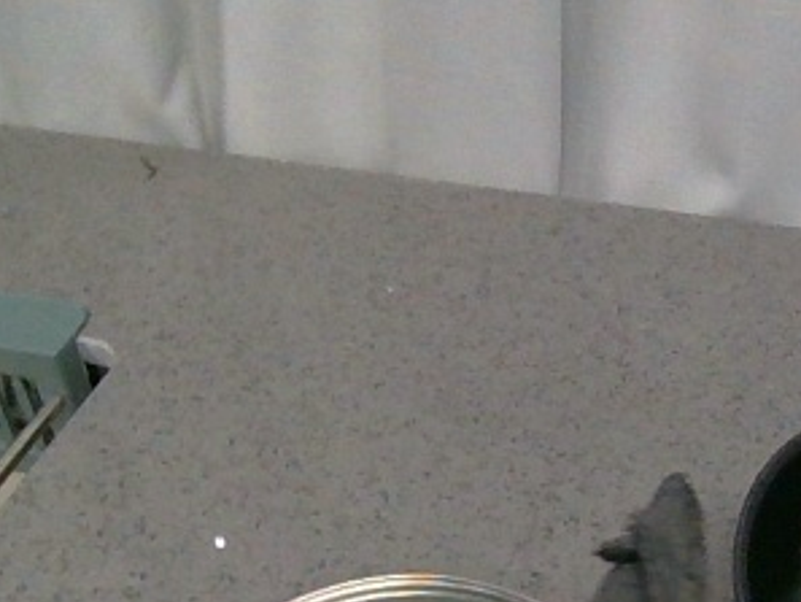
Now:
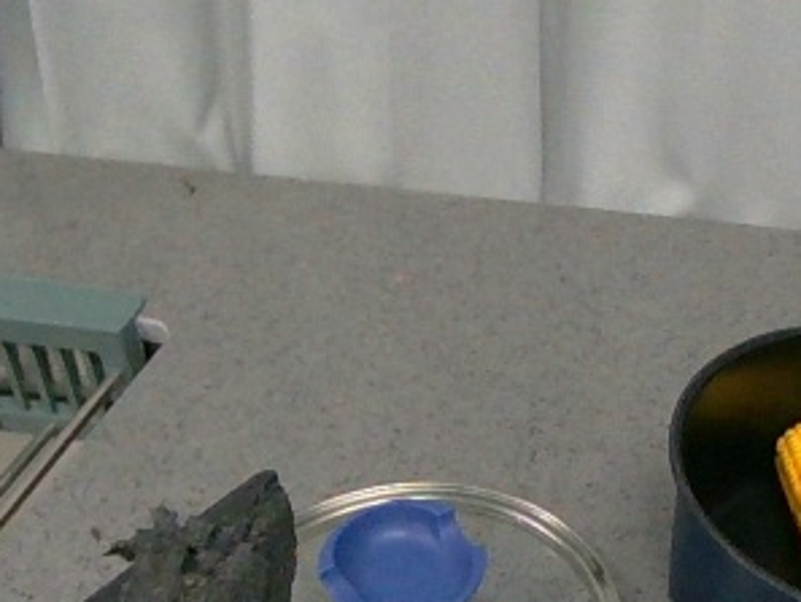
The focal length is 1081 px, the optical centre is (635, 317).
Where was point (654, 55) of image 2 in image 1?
[696, 30]
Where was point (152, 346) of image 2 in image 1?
[97, 371]
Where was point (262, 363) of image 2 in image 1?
[225, 400]
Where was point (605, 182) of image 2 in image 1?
[633, 173]
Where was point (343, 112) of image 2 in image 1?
[329, 86]
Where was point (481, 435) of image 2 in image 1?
[487, 504]
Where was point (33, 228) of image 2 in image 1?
out of view
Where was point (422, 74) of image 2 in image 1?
[421, 45]
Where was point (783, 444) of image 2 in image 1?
out of view
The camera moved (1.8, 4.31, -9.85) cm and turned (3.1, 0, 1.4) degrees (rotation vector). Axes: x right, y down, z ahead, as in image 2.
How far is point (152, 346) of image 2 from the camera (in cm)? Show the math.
In image 1: (97, 371)
Lens distortion: small
Without the rotation = (97, 371) rotated by (-3.1, 0, -1.4) degrees = (97, 443)
Shift in y = 443 − 346 = 97 px
Pixels from centre = 443 − 317 = 126 px
Depth = (focal length × move down − pixels from centre × move ahead) / shift = (1081 × 4.31 − 126 × (-9.85)) / 97 = (4659.11 − (-1241.1)) / 97 = 5900.21 / 97 = 60.8 cm
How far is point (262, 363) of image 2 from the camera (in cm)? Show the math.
In image 1: (225, 400)
Lens distortion: small
Without the rotation = (225, 400) rotated by (-3.1, 0, -1.4) degrees = (225, 469)
Shift in y = 469 − 363 = 106 px
Pixels from centre = 469 − 317 = 152 px
Depth = (focal length × move down − pixels from centre × move ahead) / shift = (1081 × 4.31 − 152 × (-9.85)) / 106 = (4659.11 − (-1497.2)) / 106 = 6156.31 / 106 = 58.1 cm
